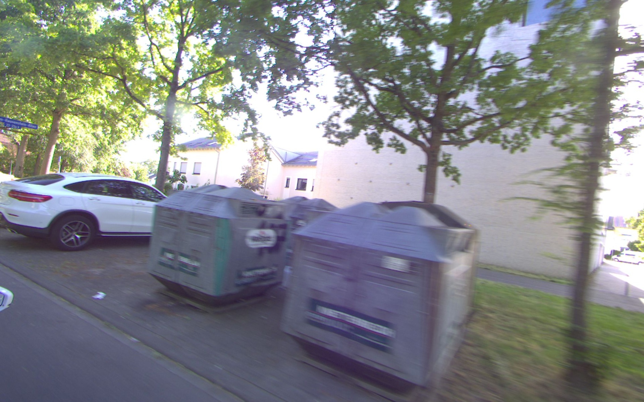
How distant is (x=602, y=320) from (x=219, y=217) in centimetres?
699

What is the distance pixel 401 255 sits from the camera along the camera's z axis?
2.72 metres

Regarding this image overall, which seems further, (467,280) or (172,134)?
(172,134)

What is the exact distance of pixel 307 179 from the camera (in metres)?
42.1

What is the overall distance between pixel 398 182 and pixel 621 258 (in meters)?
73.0

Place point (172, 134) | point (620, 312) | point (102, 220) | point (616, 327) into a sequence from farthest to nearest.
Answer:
point (172, 134)
point (620, 312)
point (102, 220)
point (616, 327)

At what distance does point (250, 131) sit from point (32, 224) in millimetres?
10003

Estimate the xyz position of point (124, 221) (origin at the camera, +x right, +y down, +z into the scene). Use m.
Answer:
(-4.59, 0.25, 7.64)

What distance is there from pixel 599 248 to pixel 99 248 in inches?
347

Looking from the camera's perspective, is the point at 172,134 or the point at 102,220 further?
the point at 172,134

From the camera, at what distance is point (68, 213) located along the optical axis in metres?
6.92

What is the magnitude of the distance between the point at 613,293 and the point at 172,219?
14319mm

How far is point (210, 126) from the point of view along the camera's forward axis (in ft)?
57.6

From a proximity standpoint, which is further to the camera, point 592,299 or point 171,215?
point 171,215

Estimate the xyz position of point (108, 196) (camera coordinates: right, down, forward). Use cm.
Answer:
(-478, -28, 734)

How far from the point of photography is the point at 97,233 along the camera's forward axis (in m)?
7.22

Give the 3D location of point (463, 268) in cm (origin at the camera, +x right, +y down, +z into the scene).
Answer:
(140, 56, 331)

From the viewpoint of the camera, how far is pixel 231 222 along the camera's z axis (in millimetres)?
4185

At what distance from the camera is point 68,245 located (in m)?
6.75

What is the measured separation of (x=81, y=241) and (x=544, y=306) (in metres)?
9.63

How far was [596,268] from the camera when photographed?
3.26 m

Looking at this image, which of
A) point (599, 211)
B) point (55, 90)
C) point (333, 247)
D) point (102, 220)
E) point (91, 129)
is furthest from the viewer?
point (91, 129)

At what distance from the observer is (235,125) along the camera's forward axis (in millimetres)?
16124
